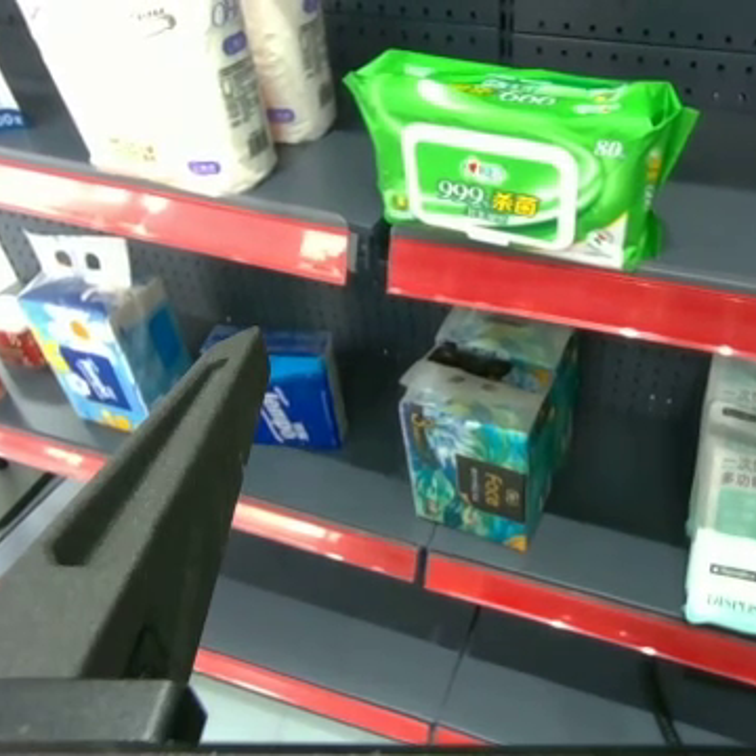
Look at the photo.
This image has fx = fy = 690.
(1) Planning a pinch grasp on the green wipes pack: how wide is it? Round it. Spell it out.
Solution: five inches
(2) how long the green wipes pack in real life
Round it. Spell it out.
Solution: eight inches
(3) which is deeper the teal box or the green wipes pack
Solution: the teal box
